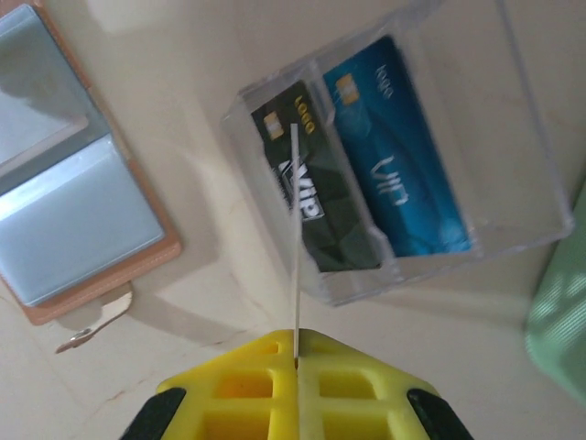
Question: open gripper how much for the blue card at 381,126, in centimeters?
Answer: 3.2 centimeters

